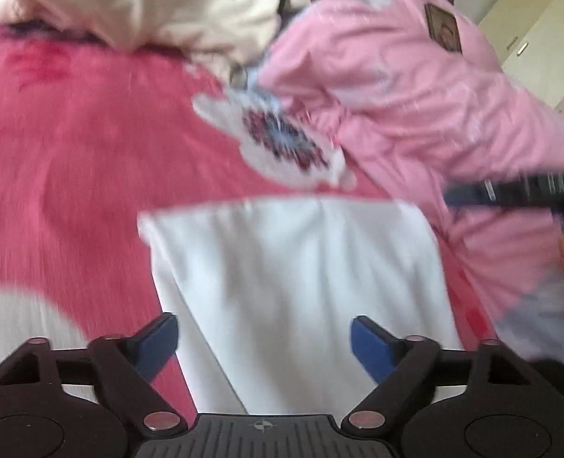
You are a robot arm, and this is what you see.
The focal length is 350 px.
**Question:** What's the camera-distance offset of the point at (143, 140) beyond the point at (15, 152)?
A) 0.086 m
B) 0.059 m
C) 0.040 m
**Answer:** A

**Question:** Next: depth of the point at (297, 155) minus depth of the point at (274, 224).
A) 0.266 m
B) 0.161 m
**Answer:** B

**Question:** Tell me how far into the scene the point at (37, 246) sits, measured from the camera.
A) 0.119 m
B) 0.186 m
**Answer:** B

